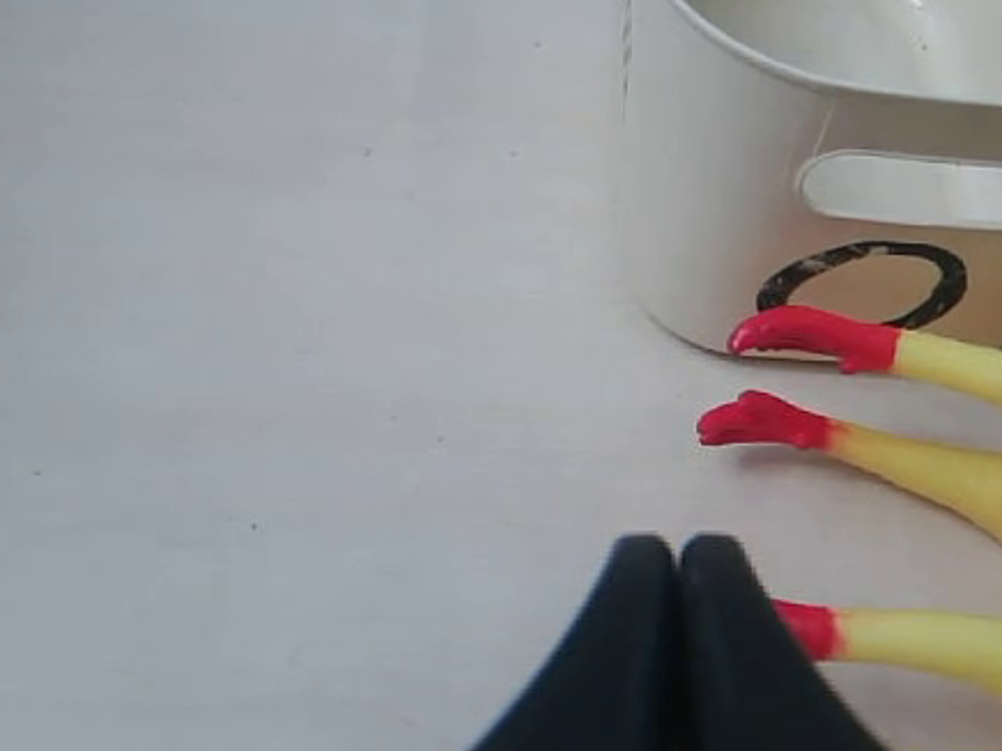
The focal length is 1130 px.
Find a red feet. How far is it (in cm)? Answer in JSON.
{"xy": [862, 347], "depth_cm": 31.9}
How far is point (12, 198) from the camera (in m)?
0.39
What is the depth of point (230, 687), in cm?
31.1
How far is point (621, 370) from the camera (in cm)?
39.1
